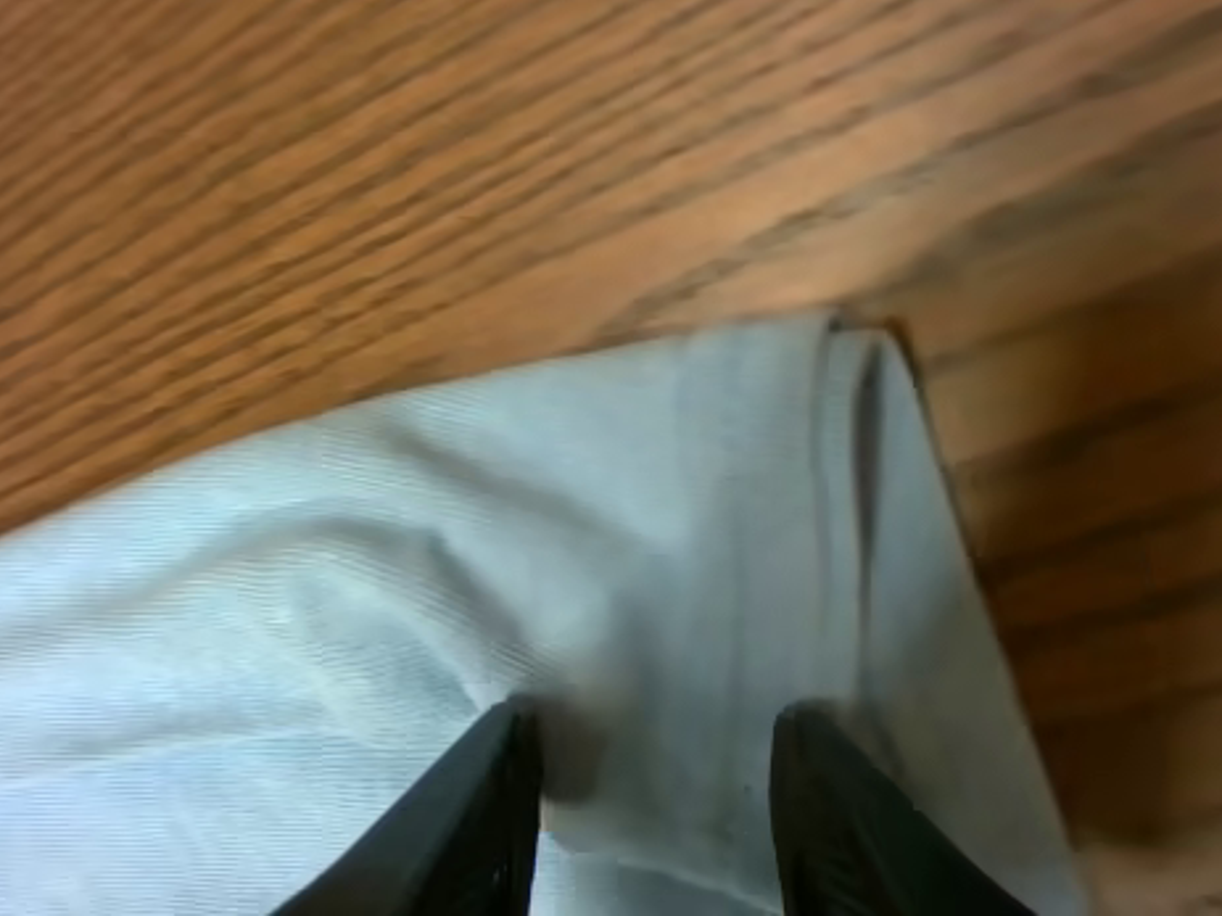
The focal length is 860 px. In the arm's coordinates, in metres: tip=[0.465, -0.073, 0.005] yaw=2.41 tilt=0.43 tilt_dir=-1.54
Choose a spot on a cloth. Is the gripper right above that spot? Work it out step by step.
Cloth: pixel (626, 531)
Where the gripper would land: (672, 719)
Error right in the image ≈ -0.006 m
Error up in the image ≈ 0.023 m
Image right, in the arm's axes = (cos(yaw), sin(yaw)) = (cos(2.41), sin(2.41)) = (-0.744, 0.668)
Image up, in the arm's axes = (-sin(yaw), cos(yaw)) = (-0.668, -0.744)
Move = error right * image right + error up * image up = -0.006 * (-0.744, 0.668) + 0.023 * (-0.668, -0.744) = (-0.011, -0.021) m
New position = tip + move = (0.465, -0.073) + (-0.011, -0.021) = (0.454, -0.094) m
Distance to move = sqrt((-0.011)^2 + (-0.021)^2) = 0.024 m
Lined up (within 0.02 m)? 0.024 >= 0.02, so no
